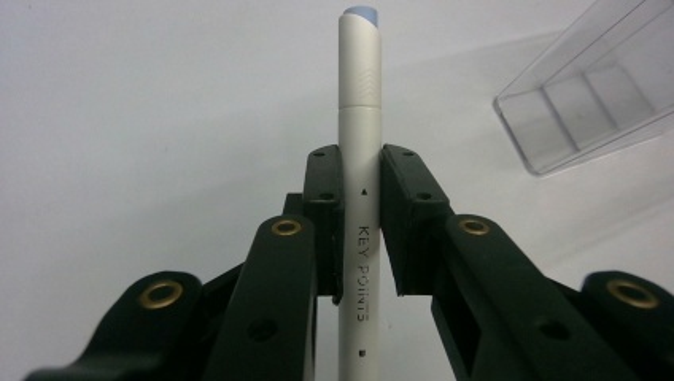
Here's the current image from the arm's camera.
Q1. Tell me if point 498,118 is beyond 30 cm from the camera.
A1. no

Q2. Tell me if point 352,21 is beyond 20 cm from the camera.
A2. no

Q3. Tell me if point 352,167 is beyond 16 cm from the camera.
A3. no

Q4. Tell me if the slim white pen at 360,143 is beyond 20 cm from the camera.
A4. no

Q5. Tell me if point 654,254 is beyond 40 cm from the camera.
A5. no

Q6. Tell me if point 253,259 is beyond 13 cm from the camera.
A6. no

